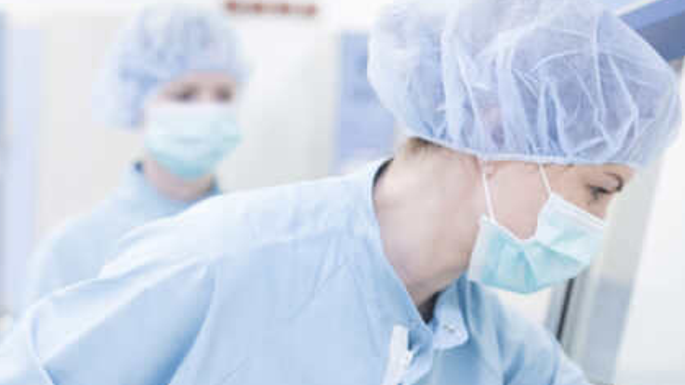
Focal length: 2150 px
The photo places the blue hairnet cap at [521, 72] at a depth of 1.78 m.
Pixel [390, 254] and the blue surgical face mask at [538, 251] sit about 0.13 m from each other.
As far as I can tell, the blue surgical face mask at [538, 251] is 1.82 m from the camera.
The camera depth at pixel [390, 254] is 1.88 m.
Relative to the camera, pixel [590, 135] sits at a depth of 1.82 m.
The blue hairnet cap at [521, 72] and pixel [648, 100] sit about 0.12 m from each other.
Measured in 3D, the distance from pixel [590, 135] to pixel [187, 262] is 0.36 m.
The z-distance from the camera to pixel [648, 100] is 1.82 m.
